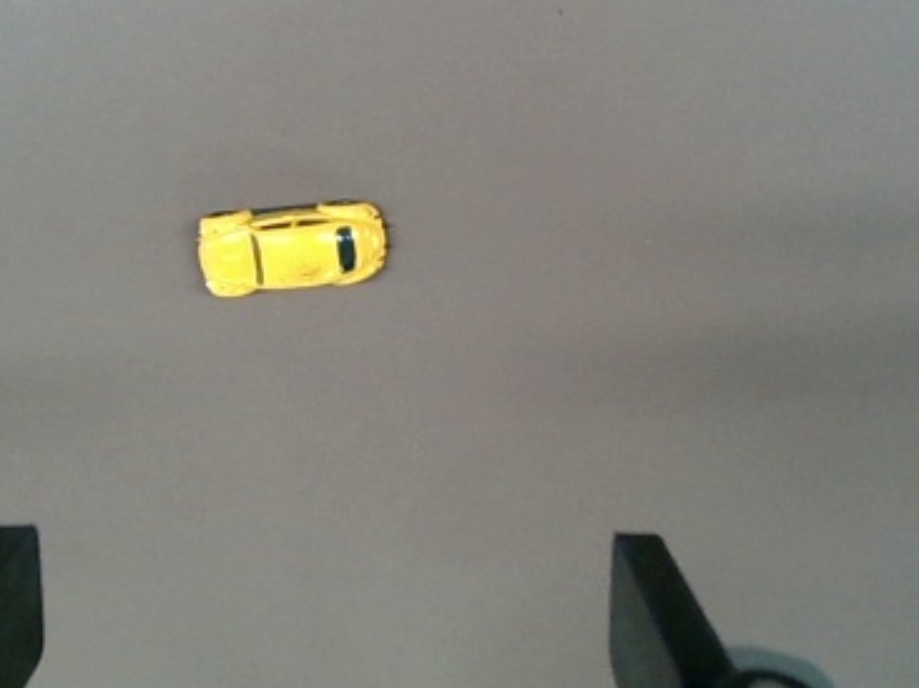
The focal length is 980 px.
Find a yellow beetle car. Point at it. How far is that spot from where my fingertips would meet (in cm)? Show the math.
Where the fingertips would meet: at (334, 553), depth ~ 16.4 cm
Yellow beetle car: at (310, 244), depth ~ 53.1 cm
Forward = object depth - fingertip depth = 53.1 - 16.4 = 36.7 cm
Right of the fingertips ~ -3.7 cm
Down from the fingertips ~ -3.5 cm
Total distance = sqrt(forward**2 + right**2 + down**2) = sqrt(36.7**2 + (-3.7)**2 + (-3.5)**2) = 37.1 cm
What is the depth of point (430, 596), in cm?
60.3
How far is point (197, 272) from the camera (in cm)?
57.2
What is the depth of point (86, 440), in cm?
59.4
